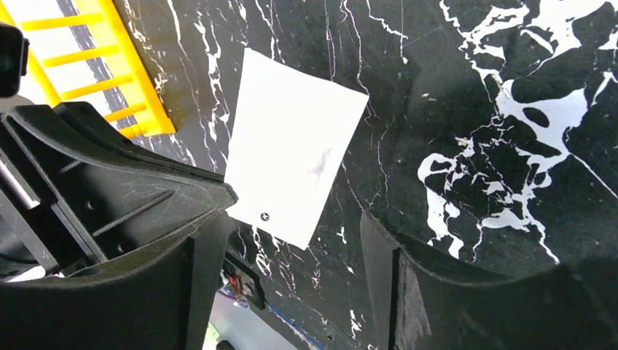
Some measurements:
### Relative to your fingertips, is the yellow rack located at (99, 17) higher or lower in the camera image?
In the camera image, the yellow rack located at (99, 17) appears higher than the fingertips.

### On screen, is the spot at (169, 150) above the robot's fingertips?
Yes.

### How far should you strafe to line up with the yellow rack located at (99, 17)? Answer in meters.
Approximately 0.207 meters left.

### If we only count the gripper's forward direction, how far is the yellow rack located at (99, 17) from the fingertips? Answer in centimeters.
Estimated 25.6 centimeters.

